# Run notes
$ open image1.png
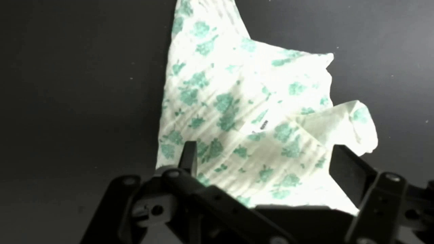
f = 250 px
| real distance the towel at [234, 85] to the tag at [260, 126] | 36mm. |
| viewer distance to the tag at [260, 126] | 180mm. |
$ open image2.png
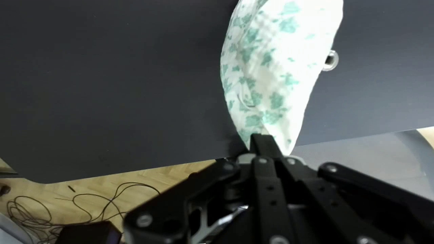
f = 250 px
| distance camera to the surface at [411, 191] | 640mm. |
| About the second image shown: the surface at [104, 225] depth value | 2119mm. |
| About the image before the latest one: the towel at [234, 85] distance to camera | 181mm. |
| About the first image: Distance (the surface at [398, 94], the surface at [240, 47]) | 146mm. |
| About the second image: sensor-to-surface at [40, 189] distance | 1902mm. |
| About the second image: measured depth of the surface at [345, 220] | 78mm. |
